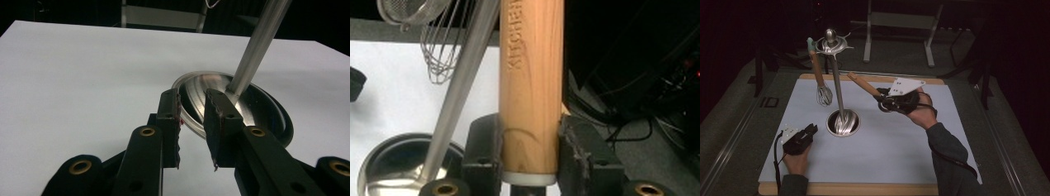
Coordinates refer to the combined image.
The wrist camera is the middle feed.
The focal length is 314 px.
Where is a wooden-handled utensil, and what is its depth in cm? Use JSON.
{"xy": [532, 64], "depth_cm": 9.8}
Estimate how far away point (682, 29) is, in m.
1.248
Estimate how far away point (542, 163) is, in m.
0.096
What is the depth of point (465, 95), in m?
0.266
